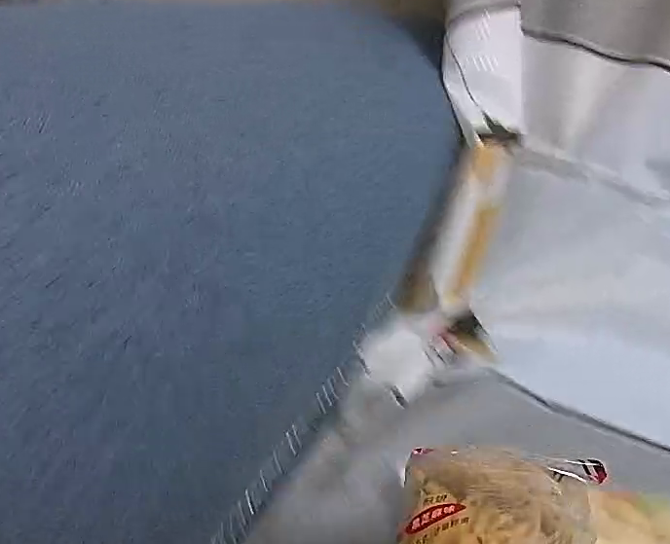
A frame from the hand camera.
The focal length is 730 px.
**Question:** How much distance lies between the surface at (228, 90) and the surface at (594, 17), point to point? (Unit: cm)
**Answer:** 35.0 cm

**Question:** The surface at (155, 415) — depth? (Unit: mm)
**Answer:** 138 mm

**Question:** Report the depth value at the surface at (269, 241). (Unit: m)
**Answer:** 0.196 m

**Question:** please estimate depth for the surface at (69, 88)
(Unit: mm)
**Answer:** 157 mm

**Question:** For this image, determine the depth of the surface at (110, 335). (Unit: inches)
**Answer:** 5.0 in

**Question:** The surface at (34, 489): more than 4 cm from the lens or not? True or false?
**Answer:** True

